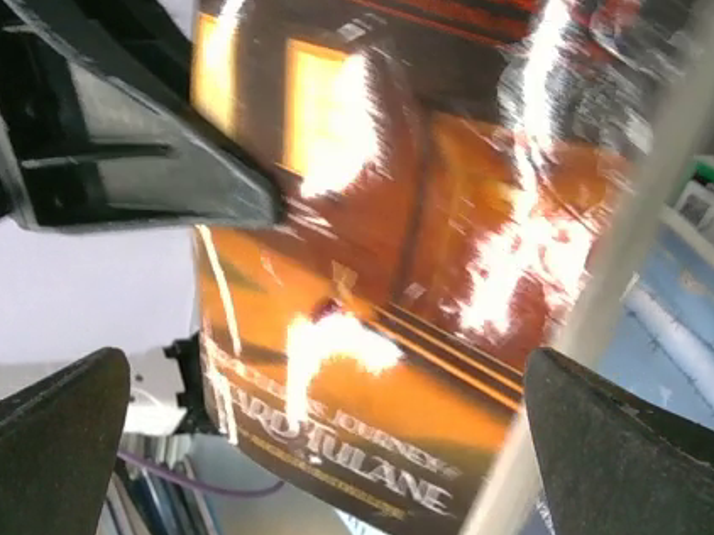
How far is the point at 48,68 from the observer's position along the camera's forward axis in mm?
193

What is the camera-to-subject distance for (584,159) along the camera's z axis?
142 millimetres

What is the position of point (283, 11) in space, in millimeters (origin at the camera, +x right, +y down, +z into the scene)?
(-18, -62, 159)

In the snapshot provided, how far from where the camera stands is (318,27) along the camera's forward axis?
0.158m

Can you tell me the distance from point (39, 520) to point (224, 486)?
2.632 ft

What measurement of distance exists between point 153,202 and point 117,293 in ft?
2.366

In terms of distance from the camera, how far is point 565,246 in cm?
15.3

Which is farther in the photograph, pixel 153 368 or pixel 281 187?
pixel 153 368

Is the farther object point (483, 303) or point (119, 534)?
point (119, 534)

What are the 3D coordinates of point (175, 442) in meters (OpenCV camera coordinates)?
(-0.262, 0.252, 0.945)

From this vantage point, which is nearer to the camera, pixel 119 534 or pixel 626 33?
pixel 626 33

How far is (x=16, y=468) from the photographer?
0.095 metres

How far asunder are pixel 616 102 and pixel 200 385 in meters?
0.496

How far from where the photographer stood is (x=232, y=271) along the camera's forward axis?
8.13 inches

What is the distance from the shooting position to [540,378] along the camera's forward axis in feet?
0.458

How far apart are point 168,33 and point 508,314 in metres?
0.134

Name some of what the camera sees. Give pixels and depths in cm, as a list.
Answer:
- glossy cover (427, 197): 16.5 cm

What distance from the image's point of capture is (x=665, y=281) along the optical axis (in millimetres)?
297
